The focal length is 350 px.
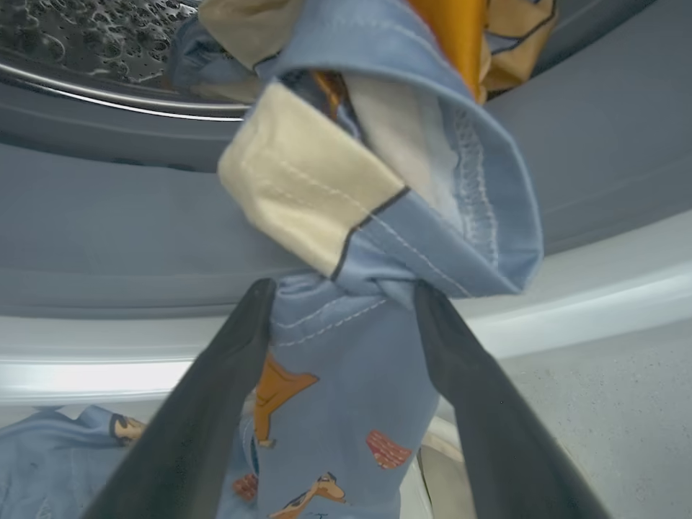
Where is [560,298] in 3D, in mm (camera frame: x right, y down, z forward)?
(87, 16, 139)

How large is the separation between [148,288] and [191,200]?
0.112 feet

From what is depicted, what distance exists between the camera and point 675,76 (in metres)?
0.074

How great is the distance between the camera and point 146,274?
0.110 meters

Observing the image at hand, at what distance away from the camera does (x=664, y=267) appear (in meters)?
0.113

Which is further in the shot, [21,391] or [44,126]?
[21,391]

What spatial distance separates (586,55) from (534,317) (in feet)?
0.343

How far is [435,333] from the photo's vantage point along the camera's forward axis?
8.6 cm

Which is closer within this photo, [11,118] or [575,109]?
[575,109]

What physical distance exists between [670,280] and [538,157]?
7.6 cm

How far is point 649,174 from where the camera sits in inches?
2.98

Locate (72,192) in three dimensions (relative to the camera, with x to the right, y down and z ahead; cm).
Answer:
(-8.9, -2.2, 11.5)

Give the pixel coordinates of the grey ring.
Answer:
[620,143]

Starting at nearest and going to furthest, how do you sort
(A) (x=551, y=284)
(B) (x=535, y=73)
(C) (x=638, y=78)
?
1. (C) (x=638, y=78)
2. (B) (x=535, y=73)
3. (A) (x=551, y=284)

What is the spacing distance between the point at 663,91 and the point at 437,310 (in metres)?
0.074

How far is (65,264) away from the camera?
10.6cm

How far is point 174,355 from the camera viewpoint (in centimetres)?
17.3

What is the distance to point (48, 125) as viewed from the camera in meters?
0.122
